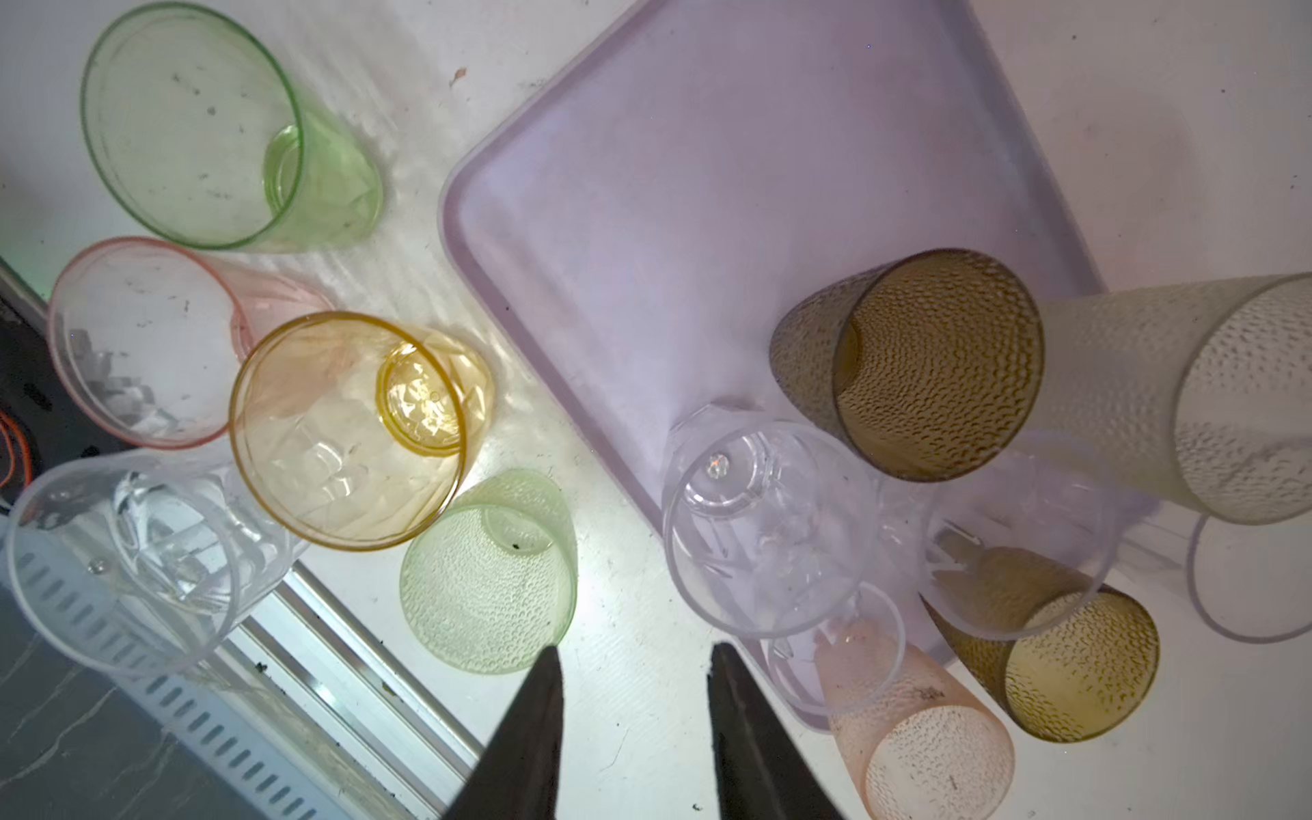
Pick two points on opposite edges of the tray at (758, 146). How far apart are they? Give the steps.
Real size ~ 28.2 cm
Edges: (513, 339), (1000, 76)
Size in pixels = sqrt((1000 - 513)**2 + (339 - 76)**2) = 553 px
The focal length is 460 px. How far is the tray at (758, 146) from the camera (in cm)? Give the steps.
Depth = focal length * real size / size in pixels = 460 * 28.2 / 553 = 23.5 cm
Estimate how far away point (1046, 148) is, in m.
0.244
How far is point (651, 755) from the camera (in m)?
0.301
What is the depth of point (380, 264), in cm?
24.0
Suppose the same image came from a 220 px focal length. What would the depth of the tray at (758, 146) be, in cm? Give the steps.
Depth = focal length * real size / size in pixels = 220 * 28.2 / 553 = 11.2 cm
